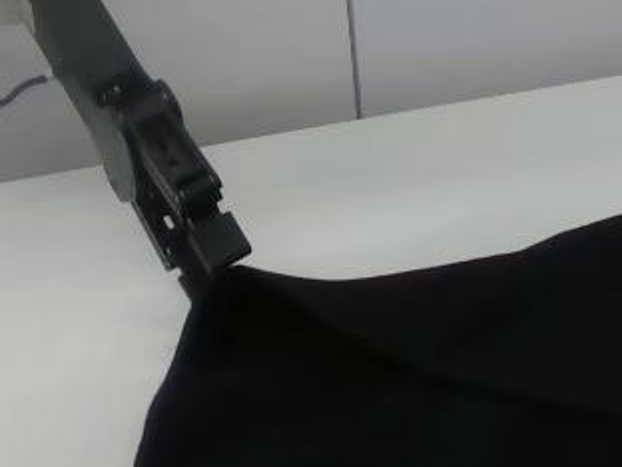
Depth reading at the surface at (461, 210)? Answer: 630 millimeters
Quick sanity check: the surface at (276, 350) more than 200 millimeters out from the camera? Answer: yes
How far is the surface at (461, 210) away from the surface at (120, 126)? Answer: 219 millimeters
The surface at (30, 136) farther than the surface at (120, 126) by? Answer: 318 millimeters
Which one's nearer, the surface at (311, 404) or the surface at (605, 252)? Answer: the surface at (311, 404)
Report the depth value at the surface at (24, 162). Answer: 801 millimeters
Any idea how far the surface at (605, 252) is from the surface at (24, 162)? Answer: 416 millimeters
